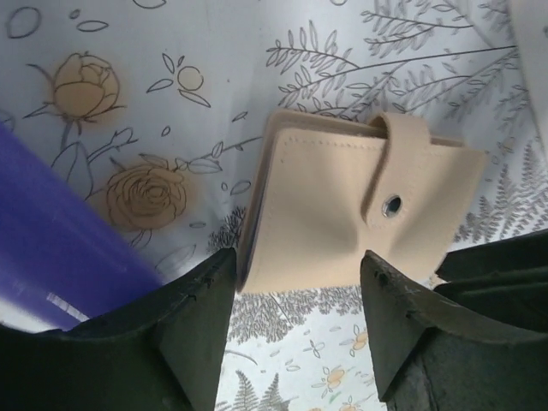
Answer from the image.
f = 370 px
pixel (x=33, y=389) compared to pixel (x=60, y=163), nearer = Pixel (x=33, y=389)
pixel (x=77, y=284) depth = 10.4 cm
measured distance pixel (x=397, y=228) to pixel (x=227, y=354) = 10.9 cm
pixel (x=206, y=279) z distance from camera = 10.8 cm
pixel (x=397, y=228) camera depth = 15.7 cm
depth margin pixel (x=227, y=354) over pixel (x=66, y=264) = 9.0 cm
